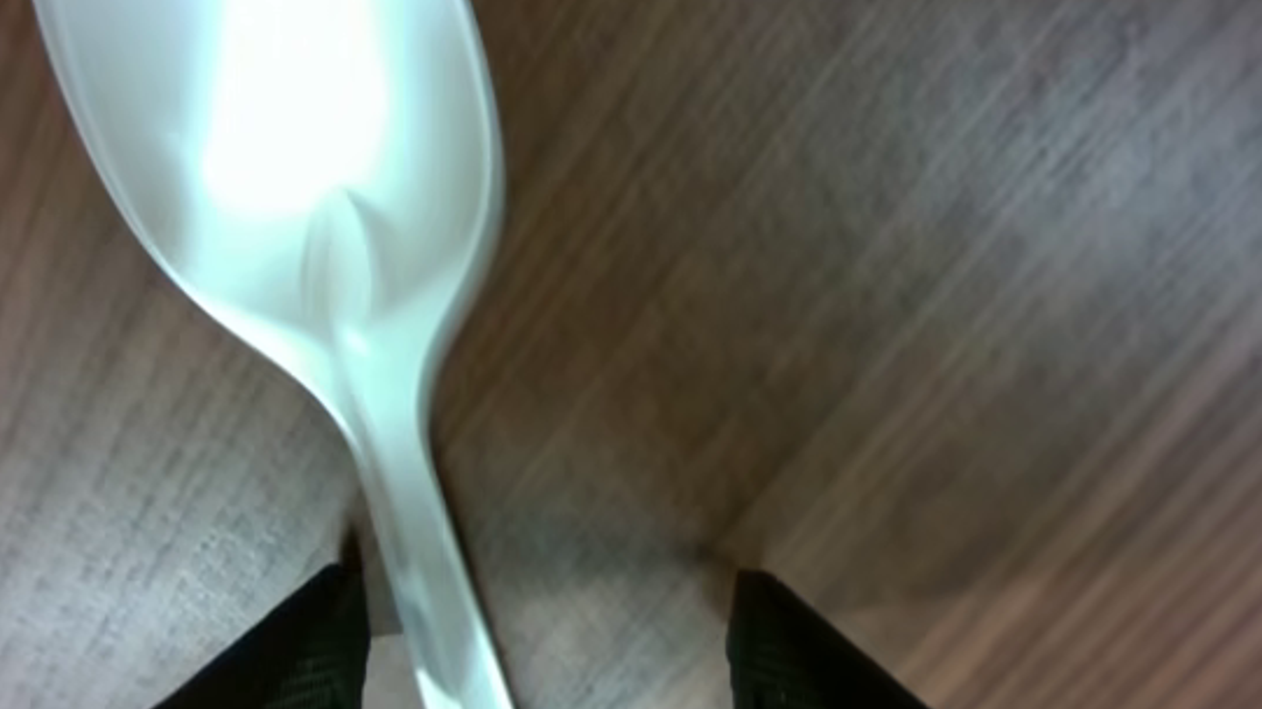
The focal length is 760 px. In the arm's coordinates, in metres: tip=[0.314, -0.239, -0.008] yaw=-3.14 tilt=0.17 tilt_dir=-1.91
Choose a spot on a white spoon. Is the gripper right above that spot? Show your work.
White spoon: pixel (260, 29)
Spot straight below the gripper: (543, 591)
Offset right in the picture ≈ -0.030 m
Offset up in the picture ≈ 0.067 m
Picture right, in the arm's axes = (cos(yaw), sin(yaw)) = (cos(-3.14), sin(-3.14)) = (-1.000, -0.002)
Picture up, in the arm's axes = (-sin(yaw), cos(yaw)) = (0.002, -1.000)
Move = offset right * picture right + offset up * picture up = -0.030 * (-1.000, -0.002) + 0.067 * (0.002, -1.000) = (0.030, -0.067) m
Goal = tip + move = (0.314, -0.239) + (0.030, -0.067) = (0.344, -0.306) m
Length of the move = sqrt(0.030^2 + (-0.067)^2) = 0.073 m
Lined up (within 0.02 m)? 0.073 >= 0.02, so no
